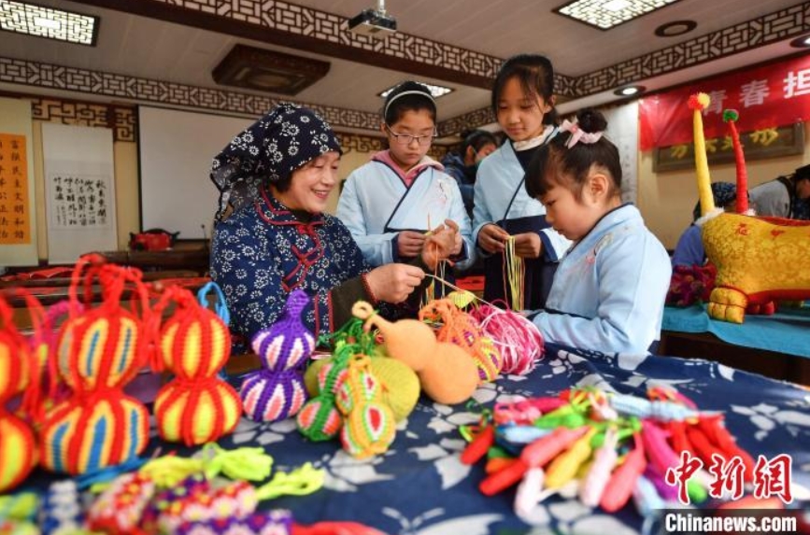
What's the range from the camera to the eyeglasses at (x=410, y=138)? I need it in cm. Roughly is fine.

The eyeglasses at (x=410, y=138) sits about 151 centimetres away.

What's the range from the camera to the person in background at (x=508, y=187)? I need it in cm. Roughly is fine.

The person in background at (x=508, y=187) sits about 158 centimetres away.

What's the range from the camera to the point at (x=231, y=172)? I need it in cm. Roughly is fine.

The point at (x=231, y=172) sits about 121 centimetres away.

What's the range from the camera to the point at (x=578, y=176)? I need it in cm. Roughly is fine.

The point at (x=578, y=176) sits about 114 centimetres away.

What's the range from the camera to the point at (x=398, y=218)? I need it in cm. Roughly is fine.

The point at (x=398, y=218) sits about 157 centimetres away.

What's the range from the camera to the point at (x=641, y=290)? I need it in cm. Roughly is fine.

The point at (x=641, y=290) sits about 100 centimetres away.

